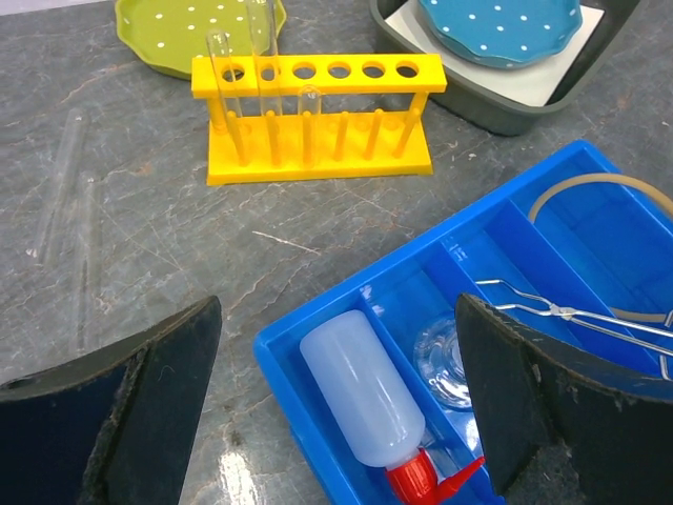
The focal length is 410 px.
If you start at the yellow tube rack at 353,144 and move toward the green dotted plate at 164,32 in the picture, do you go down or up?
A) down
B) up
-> B)
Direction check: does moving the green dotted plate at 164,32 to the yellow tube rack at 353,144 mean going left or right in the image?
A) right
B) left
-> A)
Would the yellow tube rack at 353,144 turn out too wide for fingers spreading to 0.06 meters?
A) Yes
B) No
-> A)
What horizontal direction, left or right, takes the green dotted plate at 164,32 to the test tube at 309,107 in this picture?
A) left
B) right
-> B)
